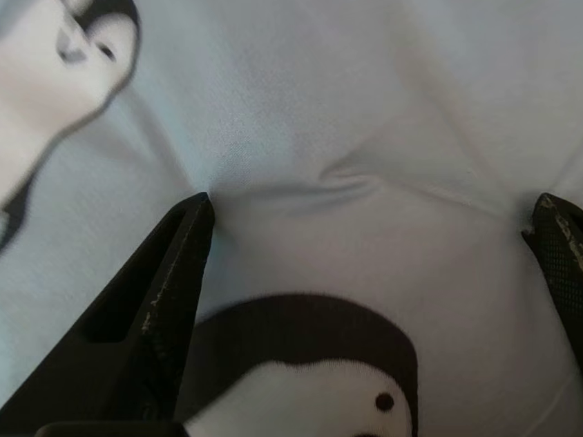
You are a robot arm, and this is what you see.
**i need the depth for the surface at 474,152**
Maybe 0.139 m.

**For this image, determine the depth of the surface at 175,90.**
0.166 m, roughly.

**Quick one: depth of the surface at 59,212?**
The camera is 0.162 m from the surface at 59,212.

